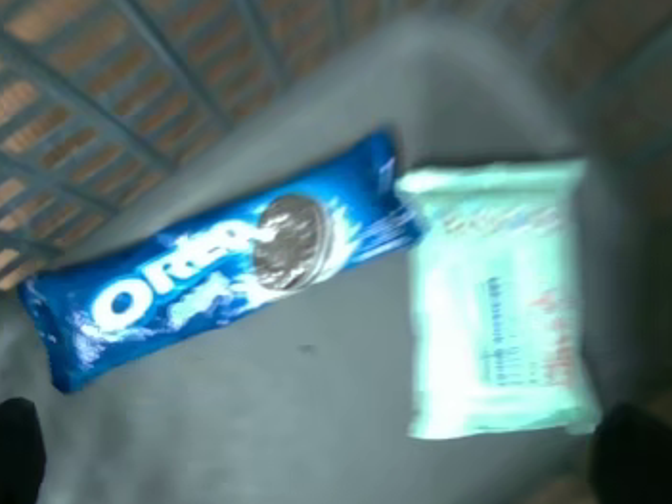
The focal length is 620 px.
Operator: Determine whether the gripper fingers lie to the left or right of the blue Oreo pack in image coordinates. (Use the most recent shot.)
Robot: right
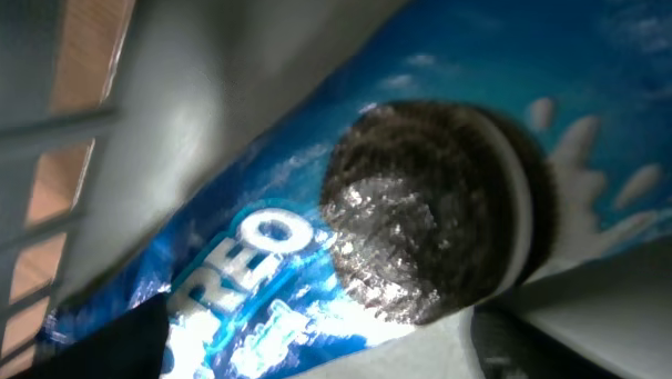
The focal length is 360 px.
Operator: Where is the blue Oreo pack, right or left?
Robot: right
